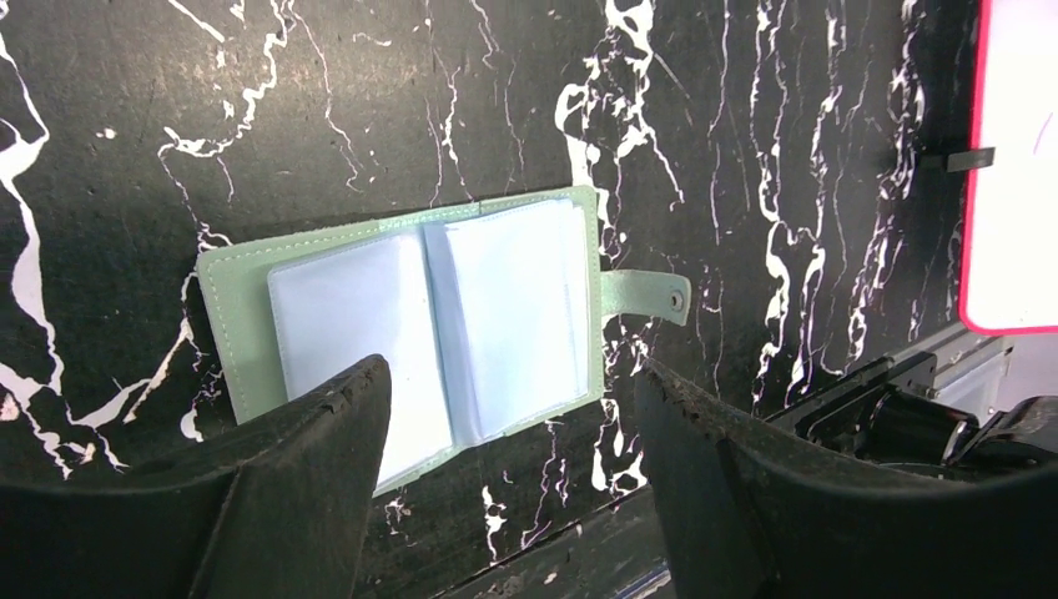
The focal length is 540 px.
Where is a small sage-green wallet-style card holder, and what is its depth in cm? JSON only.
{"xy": [464, 290], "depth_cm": 20.7}
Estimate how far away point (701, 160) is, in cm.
27.8
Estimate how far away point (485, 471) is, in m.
0.246
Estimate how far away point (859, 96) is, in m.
0.343
